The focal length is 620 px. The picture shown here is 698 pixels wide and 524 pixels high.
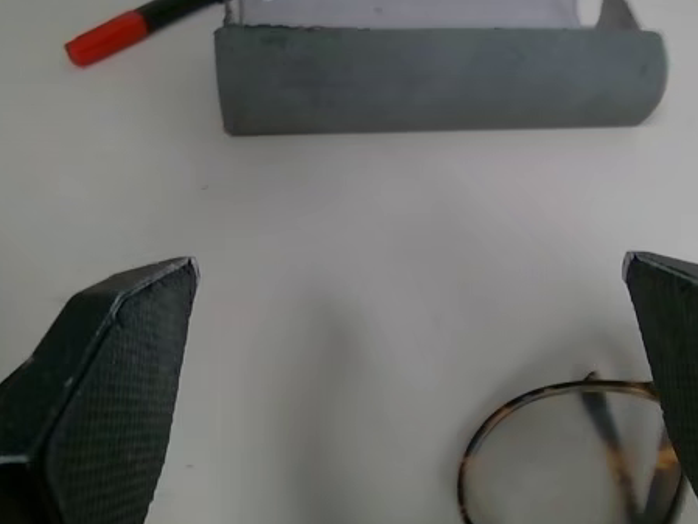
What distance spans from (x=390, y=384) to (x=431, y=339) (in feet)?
0.055

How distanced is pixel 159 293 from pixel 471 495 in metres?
0.090

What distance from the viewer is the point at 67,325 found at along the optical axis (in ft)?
0.225

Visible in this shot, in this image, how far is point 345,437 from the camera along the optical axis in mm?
145

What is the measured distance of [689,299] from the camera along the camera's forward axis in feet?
0.271

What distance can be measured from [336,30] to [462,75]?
0.044 meters

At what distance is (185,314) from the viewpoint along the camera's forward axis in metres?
0.094

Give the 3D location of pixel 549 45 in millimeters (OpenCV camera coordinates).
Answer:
(66, -71, 198)

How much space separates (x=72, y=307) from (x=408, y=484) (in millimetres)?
92

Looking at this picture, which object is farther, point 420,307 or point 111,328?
point 420,307

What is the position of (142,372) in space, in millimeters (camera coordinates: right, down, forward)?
(-26, 14, 78)

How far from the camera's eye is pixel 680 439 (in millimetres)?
86

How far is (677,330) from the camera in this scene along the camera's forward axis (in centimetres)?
8.6

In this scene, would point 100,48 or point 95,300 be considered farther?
point 100,48

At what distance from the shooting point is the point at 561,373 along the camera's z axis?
0.155 m

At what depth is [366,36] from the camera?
0.189 meters
